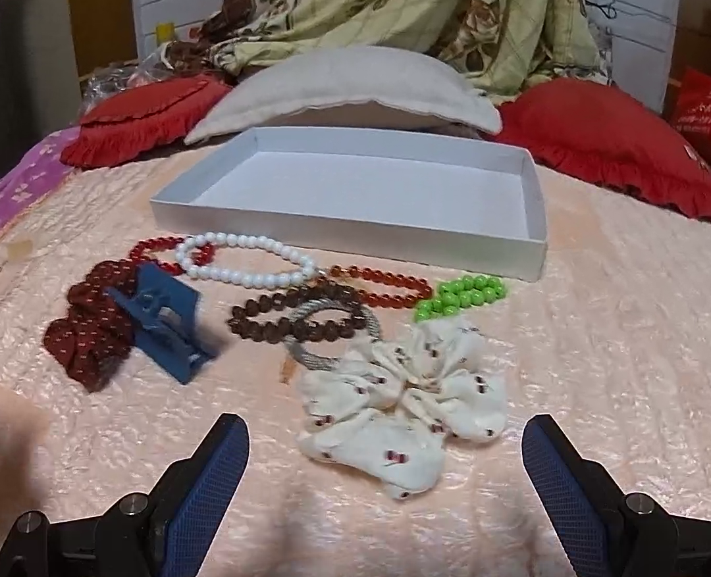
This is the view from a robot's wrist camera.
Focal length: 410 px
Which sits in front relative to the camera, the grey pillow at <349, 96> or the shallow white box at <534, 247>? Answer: The shallow white box.
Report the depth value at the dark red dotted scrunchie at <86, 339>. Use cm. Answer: 19.7 centimetres.
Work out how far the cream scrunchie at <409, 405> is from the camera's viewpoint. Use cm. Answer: 17.1 centimetres.
